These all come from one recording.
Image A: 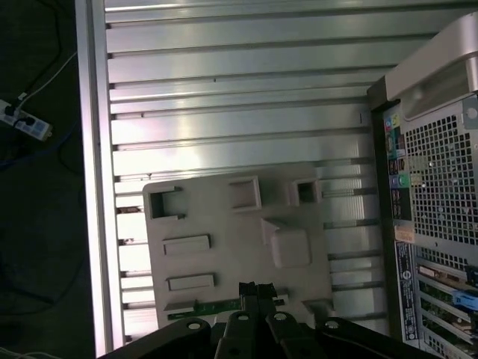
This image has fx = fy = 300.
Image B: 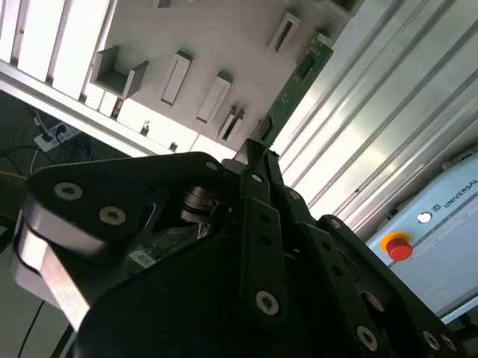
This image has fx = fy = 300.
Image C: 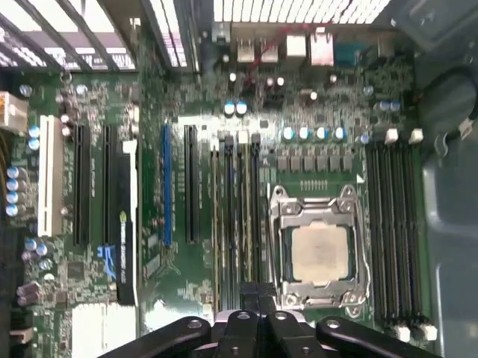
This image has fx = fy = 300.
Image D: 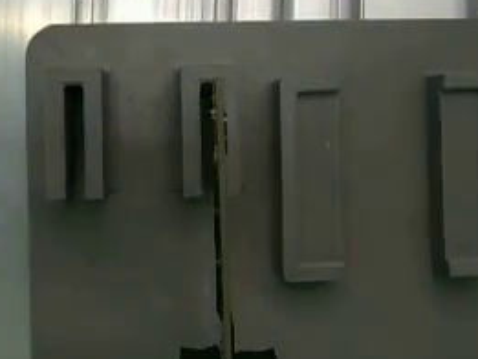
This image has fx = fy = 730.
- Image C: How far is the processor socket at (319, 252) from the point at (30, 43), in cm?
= 24.3
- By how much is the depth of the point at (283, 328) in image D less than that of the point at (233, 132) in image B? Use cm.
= 10.9
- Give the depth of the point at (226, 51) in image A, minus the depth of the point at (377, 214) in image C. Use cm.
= 14.9
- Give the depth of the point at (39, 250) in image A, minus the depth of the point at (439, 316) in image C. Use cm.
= 94.9
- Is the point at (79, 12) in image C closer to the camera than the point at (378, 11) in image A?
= Yes.
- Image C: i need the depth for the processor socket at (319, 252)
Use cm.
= 22.2
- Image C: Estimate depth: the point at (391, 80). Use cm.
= 24.5
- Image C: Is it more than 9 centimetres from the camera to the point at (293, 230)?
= Yes.
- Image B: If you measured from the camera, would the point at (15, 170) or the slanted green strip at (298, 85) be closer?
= slanted green strip at (298, 85)
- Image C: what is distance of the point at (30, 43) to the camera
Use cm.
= 18.6
